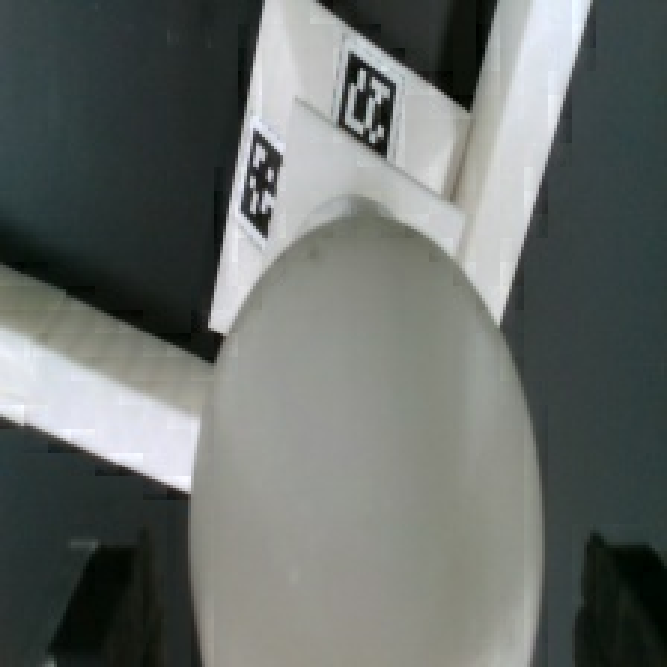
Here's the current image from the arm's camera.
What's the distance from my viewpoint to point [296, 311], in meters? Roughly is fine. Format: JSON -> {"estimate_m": 0.07}
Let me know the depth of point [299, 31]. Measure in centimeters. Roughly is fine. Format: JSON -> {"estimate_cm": 18}
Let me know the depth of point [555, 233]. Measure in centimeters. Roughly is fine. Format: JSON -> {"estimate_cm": 21}
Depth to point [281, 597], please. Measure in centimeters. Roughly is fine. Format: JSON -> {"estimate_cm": 7}
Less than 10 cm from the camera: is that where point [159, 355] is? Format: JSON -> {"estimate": false}
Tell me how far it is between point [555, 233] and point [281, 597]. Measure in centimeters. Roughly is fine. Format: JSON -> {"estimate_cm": 19}
